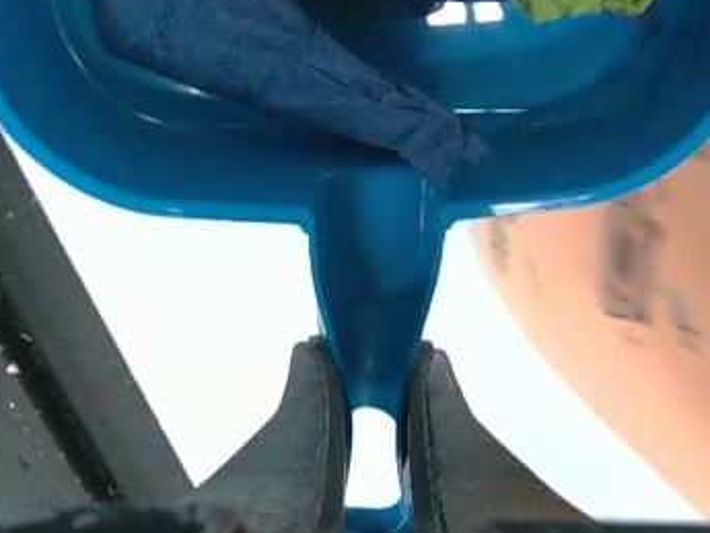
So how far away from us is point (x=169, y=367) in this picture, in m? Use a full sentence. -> From the viewpoint of this photo, point (x=169, y=367) is 0.364 m away.
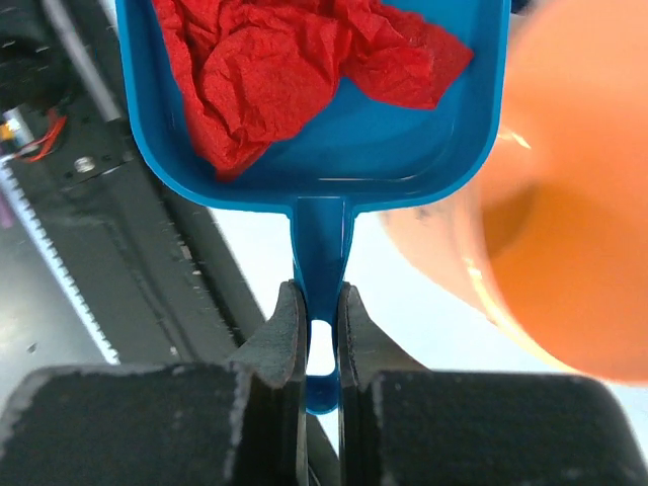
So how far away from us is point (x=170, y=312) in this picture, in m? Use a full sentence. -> From the viewpoint of this photo, point (x=170, y=312) is 0.424 m away.
